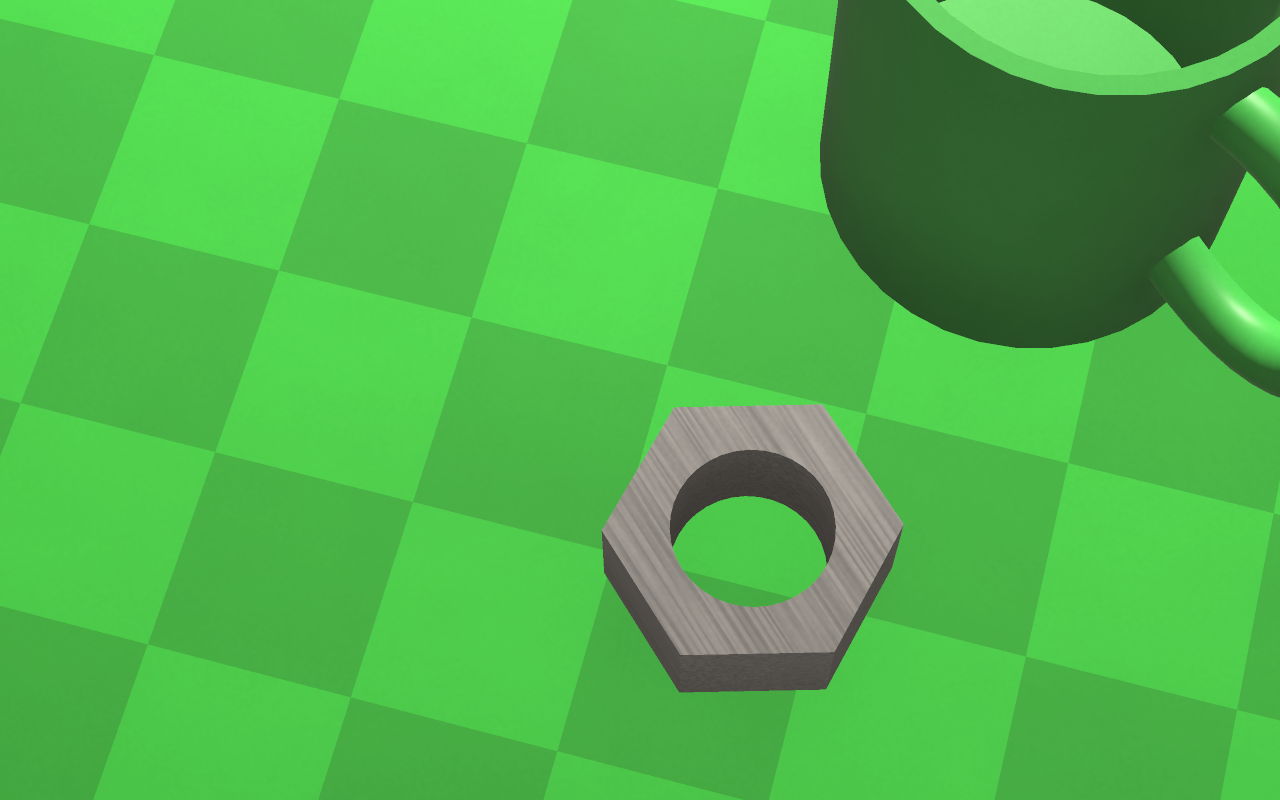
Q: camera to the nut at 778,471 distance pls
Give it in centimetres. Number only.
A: 39.0
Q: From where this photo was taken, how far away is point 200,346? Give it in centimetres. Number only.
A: 41.2
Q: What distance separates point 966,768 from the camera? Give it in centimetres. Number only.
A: 38.6
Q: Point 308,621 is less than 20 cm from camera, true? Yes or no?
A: No
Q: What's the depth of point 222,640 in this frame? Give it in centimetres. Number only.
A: 39.4
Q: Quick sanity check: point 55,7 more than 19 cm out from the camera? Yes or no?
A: Yes
